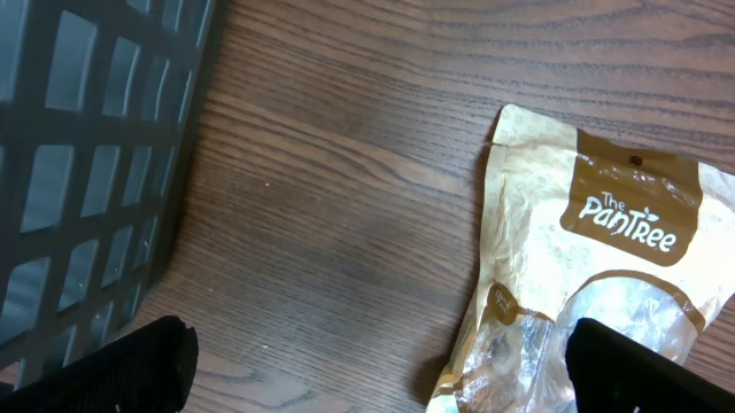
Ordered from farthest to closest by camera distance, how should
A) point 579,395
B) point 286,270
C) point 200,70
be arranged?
point 286,270
point 200,70
point 579,395

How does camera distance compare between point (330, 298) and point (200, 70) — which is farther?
point (330, 298)

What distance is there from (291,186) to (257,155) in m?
0.027

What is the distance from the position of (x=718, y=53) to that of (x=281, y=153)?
253mm

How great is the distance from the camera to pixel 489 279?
207 mm

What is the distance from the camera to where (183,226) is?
235 millimetres

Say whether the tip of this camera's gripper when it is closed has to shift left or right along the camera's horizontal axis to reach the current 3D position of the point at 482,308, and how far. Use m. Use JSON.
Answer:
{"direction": "right", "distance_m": 0.065}

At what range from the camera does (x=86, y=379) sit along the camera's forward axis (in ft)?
0.205

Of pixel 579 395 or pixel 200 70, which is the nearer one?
pixel 579 395

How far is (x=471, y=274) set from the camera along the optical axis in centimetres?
22.9

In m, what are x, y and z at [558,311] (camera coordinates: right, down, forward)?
(0.099, 0.054, 0.193)

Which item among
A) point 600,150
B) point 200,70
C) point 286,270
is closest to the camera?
point 200,70

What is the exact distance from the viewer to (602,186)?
19.3 centimetres

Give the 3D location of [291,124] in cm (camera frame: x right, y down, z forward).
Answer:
(-4.6, -5.0, 22.3)

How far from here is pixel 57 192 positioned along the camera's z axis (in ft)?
0.368

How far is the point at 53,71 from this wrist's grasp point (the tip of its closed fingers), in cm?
10.8

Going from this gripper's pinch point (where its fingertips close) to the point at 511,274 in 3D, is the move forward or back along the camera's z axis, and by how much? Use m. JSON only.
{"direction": "forward", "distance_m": 0.099}

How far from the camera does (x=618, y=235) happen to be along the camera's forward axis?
0.194 meters

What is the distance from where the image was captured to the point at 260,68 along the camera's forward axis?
0.720ft

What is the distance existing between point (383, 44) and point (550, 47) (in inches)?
3.75

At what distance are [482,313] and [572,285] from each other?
0.163ft

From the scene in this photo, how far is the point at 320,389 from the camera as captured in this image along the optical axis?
0.244 metres

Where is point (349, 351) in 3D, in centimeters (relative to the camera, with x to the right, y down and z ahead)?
(-1.2, 9.3, 24.0)

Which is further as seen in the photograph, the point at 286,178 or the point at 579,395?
the point at 286,178

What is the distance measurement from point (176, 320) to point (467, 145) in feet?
0.587

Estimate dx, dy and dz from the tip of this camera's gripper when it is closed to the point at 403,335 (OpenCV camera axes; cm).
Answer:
(2.3, 4.7, 14.1)

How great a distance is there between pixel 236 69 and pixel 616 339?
22.2cm
